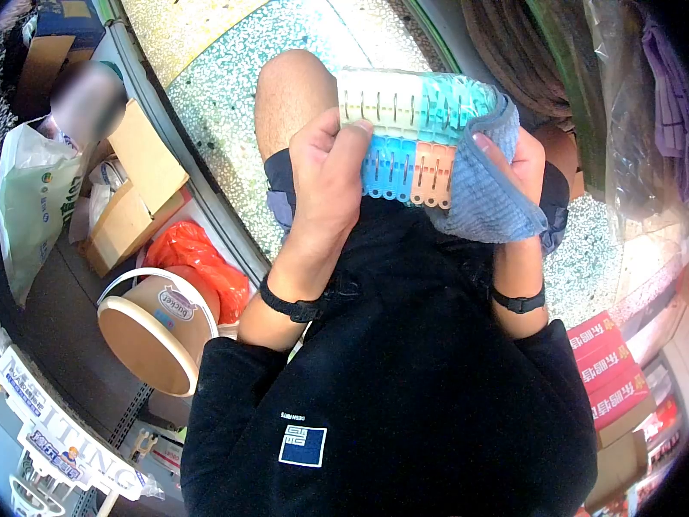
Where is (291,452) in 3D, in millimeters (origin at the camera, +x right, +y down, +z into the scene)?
(-42, 170, 183)

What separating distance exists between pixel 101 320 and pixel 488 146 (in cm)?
98.8

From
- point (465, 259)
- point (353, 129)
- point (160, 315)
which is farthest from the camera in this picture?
point (160, 315)

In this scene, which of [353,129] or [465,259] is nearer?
[353,129]

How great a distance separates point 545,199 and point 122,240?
3.096 feet

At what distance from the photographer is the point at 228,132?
67.6cm

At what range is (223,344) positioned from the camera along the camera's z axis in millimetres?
299

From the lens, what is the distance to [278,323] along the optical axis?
0.305 m

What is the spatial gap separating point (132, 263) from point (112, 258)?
67 millimetres

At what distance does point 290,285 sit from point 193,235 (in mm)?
541

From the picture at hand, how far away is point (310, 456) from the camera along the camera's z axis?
0.180 metres

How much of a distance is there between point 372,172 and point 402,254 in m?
0.163

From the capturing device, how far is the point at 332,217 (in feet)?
0.670

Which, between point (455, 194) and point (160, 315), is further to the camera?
point (160, 315)

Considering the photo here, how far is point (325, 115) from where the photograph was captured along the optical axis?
0.204 meters

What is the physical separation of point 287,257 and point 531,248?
0.250 metres

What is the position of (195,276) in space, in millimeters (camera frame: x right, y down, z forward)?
(-440, 55, 697)

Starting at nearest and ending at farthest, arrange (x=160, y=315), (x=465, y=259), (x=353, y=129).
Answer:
(x=353, y=129), (x=465, y=259), (x=160, y=315)

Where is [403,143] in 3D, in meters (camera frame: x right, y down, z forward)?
(0.050, -0.093, 0.199)

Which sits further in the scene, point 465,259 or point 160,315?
point 160,315

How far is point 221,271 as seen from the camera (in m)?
0.696

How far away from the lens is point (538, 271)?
0.820 ft

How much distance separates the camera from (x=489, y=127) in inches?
5.90
